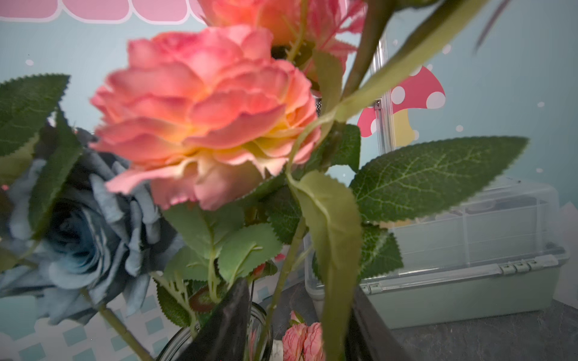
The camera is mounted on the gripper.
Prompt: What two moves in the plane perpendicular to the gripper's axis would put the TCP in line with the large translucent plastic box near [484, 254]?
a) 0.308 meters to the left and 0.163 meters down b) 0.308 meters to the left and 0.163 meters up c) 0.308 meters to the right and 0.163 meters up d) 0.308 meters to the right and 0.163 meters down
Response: d) 0.308 meters to the right and 0.163 meters down

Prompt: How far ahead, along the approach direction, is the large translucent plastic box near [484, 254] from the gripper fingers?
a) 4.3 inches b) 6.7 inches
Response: b) 6.7 inches

